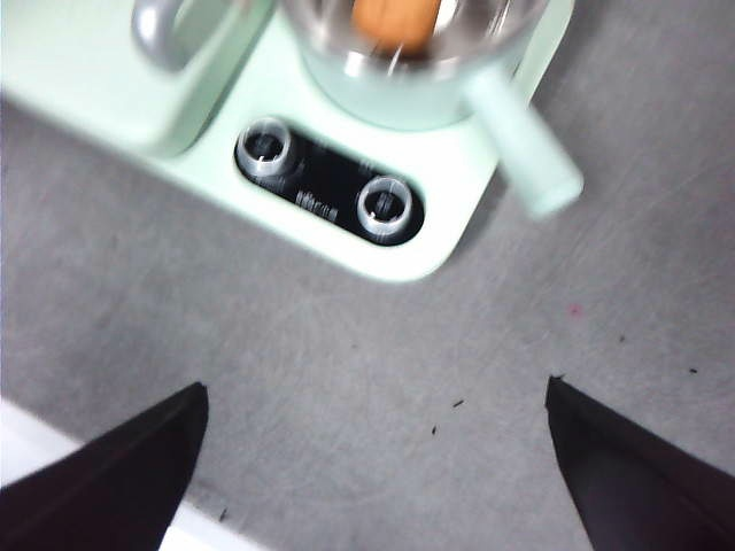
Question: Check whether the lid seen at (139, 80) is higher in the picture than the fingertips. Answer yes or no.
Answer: yes

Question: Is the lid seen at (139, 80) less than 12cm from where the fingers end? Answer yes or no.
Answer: no

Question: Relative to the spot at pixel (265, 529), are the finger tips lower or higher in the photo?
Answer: higher

